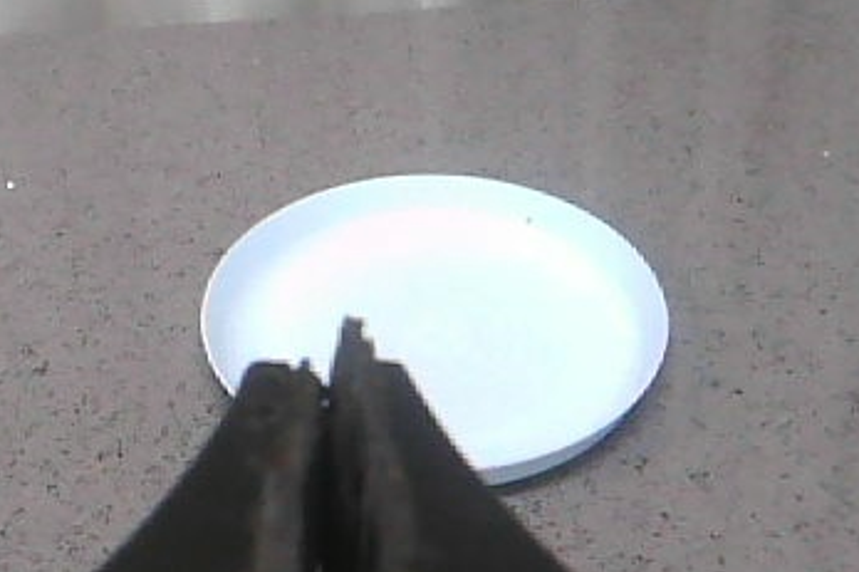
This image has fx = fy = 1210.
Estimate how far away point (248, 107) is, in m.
0.67
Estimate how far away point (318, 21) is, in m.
0.76
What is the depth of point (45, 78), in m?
0.71
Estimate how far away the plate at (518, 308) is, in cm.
51.5
